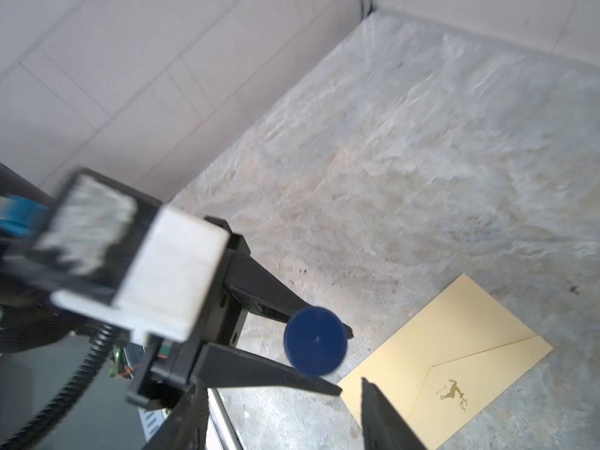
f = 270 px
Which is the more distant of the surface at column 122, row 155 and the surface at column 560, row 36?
the surface at column 122, row 155

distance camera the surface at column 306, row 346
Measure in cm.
roughly 10 centimetres

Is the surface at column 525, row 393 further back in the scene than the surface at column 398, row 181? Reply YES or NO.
NO

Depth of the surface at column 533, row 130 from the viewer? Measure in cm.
roughly 42 centimetres

